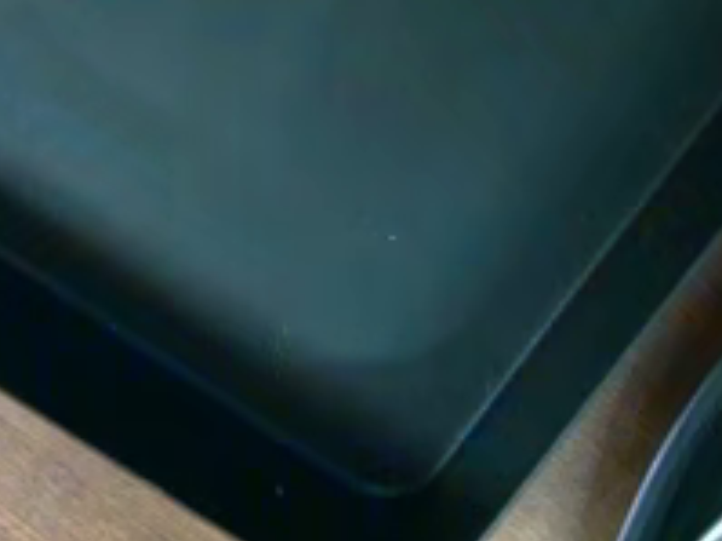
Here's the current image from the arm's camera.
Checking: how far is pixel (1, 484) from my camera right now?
31.6 cm.
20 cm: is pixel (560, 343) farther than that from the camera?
Yes.
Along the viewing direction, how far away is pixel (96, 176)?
29.6 cm.
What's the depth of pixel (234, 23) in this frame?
28.6 cm.
